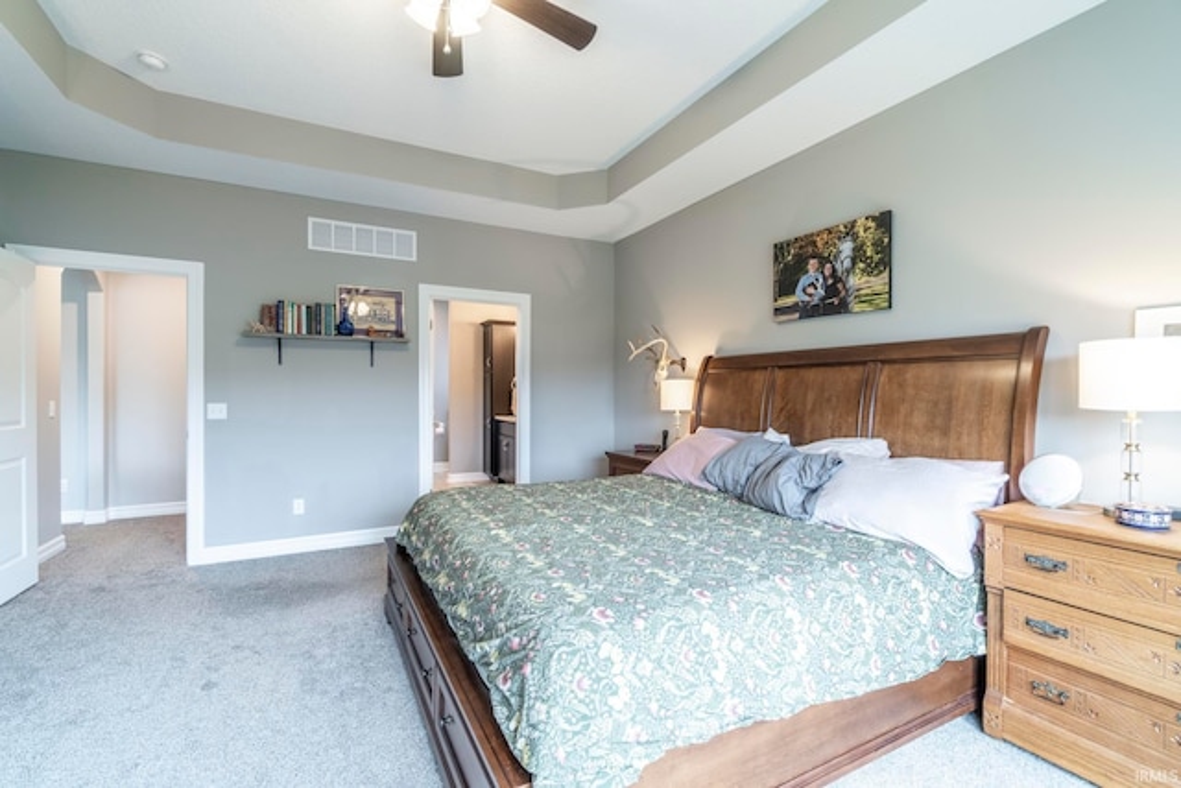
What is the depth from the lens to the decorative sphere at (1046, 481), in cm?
195.7
